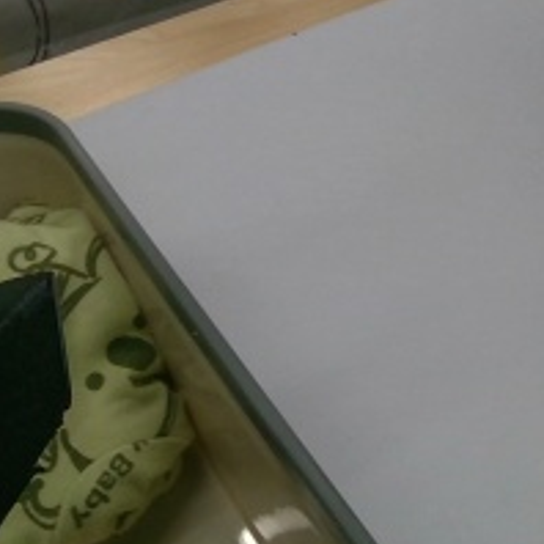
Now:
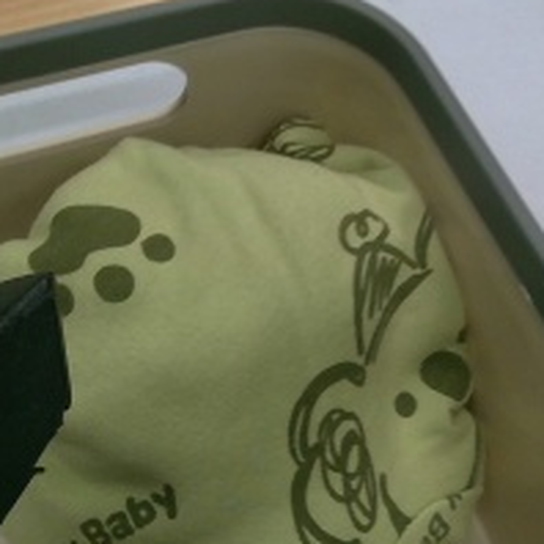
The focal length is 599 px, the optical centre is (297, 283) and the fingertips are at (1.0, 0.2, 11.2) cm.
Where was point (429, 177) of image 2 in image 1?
[93, 213]
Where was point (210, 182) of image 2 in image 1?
out of view
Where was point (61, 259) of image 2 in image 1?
out of view
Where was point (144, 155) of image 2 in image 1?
out of view
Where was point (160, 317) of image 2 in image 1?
out of view
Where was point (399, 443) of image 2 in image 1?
[88, 409]
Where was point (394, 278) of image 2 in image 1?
[65, 288]
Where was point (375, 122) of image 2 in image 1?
[66, 187]
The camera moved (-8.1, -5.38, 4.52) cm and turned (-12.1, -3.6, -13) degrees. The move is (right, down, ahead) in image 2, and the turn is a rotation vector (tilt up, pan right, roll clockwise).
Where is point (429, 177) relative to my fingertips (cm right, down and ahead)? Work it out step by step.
In image 1: (93, 213)
Lens distortion: small
Corrected for the turn = (93, 213) rotated by (12.1, 3.6, 13) degrees = (160, 41)
Disparity in x = 160 - 429 = -269 px
Pixels from centre = 160 - 297 = -137 px
Depth = (focal length * move right - pixels from centre * move ahead) / disparity = (599 * (-8.1) - (-137) * 4.52) / (-269) = (-4851.9 - (-619.24)) / (-269) = -4232.66 / (-269) = 15.7 cm
Right of the camera = (x - centre x) * depth / focal length = (429 - 297) * 15.7 / 599 = 3.5 cm
Down from the camera = (y - centre y) * depth / focal length = (177 - 283) * 15.7 / 599 = -2.8 cm
Offset = (right, down, depth) - fingertips = (3.5, -2.8, 15.7) - (1.0, 0.2, 11.2) = (2.5, -3.0, 4.5) cm
Is that point where the fingertips would close? no
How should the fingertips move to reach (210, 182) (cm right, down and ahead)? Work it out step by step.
In image 1: out of view, so can't triangulate
Estimated depth ≈ 13.9 cm
Right of the camera = (x - centre x) * depth / focal length = (210 - 297) * 13.9 / 599 = -2.0 cm
Down from the camera = (y - centre y) * depth / focal length = (182 - 283) * 13.9 / 599 = -2.3 cm
Offset = (right, down, depth) - fingertips = (-2.0, -2.3, 13.9) - (1.0, 0.2, 11.2) = (-3.0, -2.5, 2.7) cm
Is that point where the fingertips would close? no
